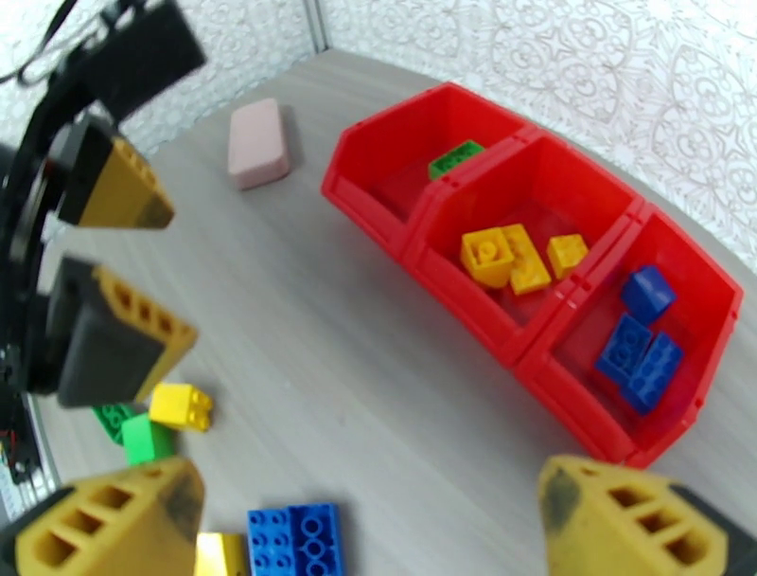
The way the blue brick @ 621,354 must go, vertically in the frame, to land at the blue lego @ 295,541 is down.
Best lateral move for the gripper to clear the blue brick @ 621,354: left.
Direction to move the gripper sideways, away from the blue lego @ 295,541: right.
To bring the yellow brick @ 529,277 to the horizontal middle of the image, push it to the left.
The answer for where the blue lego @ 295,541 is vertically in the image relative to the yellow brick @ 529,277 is down.
